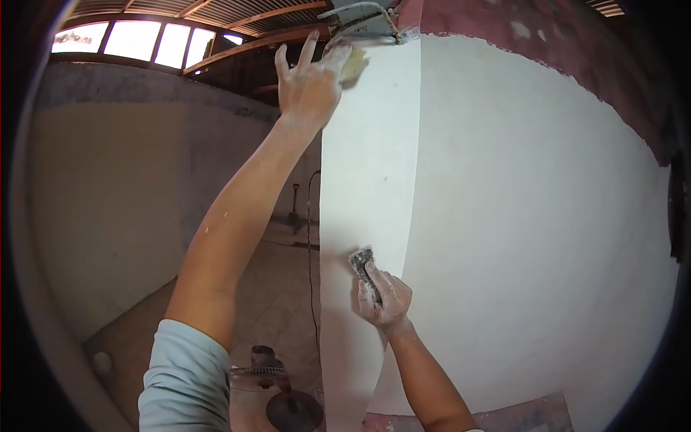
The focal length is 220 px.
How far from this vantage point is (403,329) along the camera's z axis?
1.176 ft

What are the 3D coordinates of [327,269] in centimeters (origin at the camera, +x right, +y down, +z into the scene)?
(-3.9, 12.1, 41.1)

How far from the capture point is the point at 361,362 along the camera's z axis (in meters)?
0.471

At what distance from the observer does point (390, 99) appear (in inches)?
12.62

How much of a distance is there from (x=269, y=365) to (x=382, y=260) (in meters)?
0.854

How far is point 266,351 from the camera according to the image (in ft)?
2.550

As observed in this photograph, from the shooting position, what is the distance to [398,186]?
0.355 meters

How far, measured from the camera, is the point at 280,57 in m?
0.263

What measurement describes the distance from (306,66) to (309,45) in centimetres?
4.2

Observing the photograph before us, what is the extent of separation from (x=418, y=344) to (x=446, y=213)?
40.2cm

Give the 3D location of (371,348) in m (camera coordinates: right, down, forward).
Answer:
(0.056, 0.339, 0.451)

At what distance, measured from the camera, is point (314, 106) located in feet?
0.941

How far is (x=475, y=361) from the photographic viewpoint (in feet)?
3.147

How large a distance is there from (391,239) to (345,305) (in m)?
0.174

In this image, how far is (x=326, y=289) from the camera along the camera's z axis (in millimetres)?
425

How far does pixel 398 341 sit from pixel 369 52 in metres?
0.509

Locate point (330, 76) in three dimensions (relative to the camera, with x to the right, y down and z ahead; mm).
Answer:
(-25, -185, 274)

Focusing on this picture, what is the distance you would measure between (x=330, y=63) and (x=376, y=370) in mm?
694
